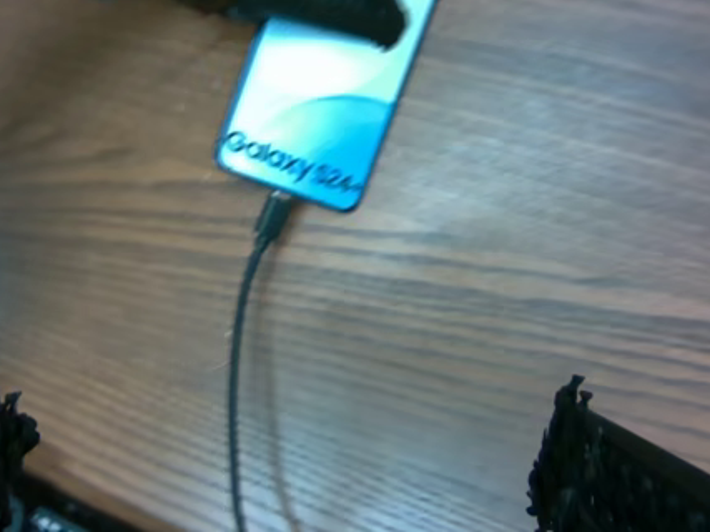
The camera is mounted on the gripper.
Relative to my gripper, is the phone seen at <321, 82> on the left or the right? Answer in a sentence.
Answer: For alignment with the phone seen at <321, 82>, the direction of travel is right.
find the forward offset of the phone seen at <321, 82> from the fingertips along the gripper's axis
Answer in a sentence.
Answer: Looking down the gripper's axis, the fingertips are behind the phone seen at <321, 82> by 7.7 in.
